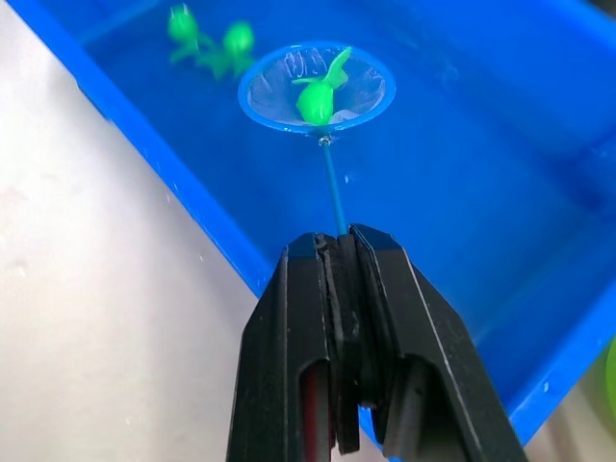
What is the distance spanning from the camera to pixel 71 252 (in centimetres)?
21.1

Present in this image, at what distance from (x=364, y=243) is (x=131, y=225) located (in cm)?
17.9

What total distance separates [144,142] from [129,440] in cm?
13.9

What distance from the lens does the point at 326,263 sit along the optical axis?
7.5 centimetres

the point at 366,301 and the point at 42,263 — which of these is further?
the point at 42,263

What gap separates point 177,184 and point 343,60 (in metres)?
0.10

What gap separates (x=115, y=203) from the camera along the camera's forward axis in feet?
0.72

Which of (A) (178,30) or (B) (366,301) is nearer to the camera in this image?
(B) (366,301)

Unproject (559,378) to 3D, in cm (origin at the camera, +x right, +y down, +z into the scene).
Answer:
(7.5, 4.5, 11.0)

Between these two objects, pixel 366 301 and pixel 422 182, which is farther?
pixel 422 182

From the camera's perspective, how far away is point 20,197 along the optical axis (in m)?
0.22

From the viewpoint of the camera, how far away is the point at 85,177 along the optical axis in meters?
0.23

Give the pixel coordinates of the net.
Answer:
(318, 88)

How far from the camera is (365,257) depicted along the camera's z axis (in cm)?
7.4

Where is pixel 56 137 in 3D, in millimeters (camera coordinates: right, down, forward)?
(-162, -58, 238)

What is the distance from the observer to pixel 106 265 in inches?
8.17

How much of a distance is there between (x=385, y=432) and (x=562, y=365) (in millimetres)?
80

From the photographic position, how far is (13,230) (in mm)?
216
